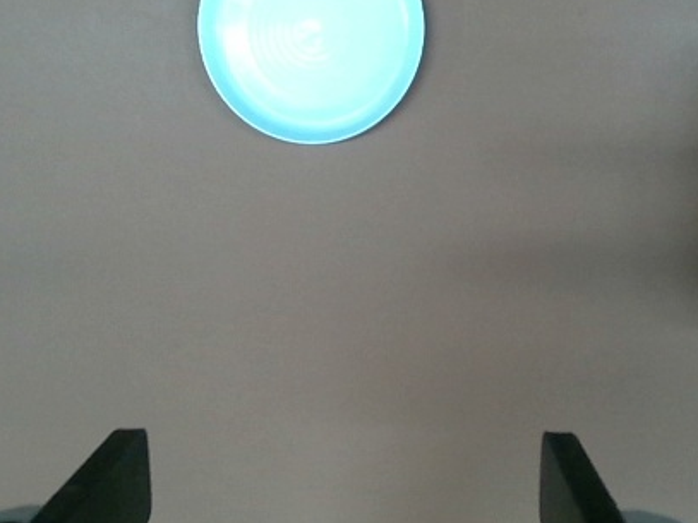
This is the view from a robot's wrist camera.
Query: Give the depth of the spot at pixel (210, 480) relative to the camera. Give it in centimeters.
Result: 66.8 centimeters
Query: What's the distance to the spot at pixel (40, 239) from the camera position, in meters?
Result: 0.618 meters
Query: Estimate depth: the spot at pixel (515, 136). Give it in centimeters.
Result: 55.5 centimeters
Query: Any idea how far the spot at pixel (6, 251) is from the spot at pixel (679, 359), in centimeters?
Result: 62.4 centimeters
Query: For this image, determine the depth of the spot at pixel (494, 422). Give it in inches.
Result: 24.6 inches
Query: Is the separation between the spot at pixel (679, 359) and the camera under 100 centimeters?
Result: yes
